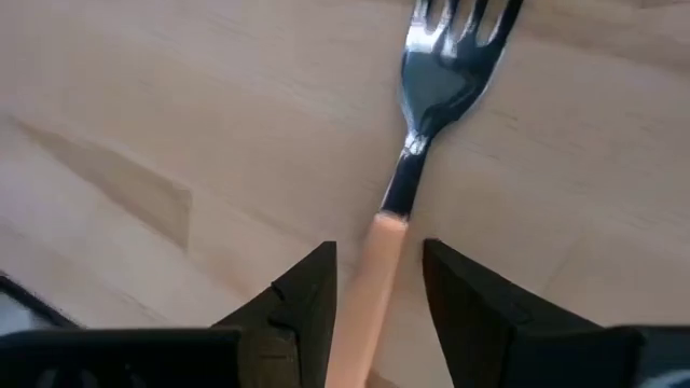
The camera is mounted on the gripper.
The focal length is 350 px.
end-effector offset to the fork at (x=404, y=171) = 0.5 cm right, 2.6 cm up, 0.4 cm forward
